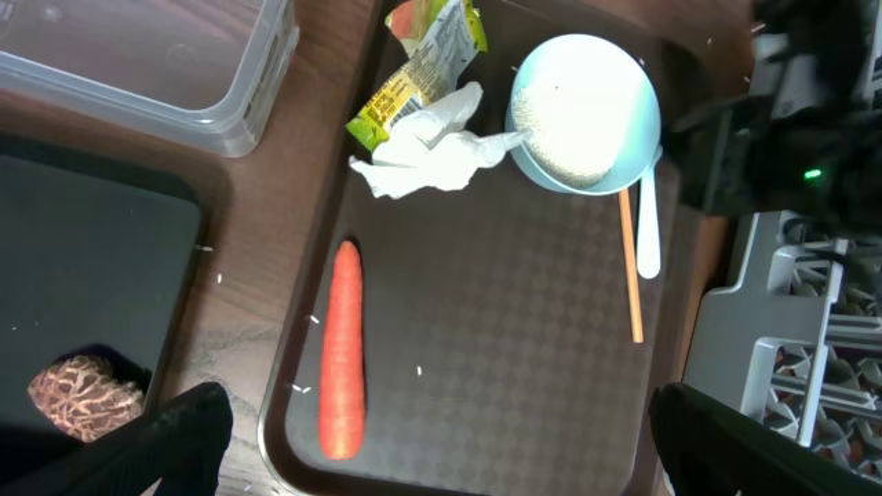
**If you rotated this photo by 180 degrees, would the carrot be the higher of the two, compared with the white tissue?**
yes

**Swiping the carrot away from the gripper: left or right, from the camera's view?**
left

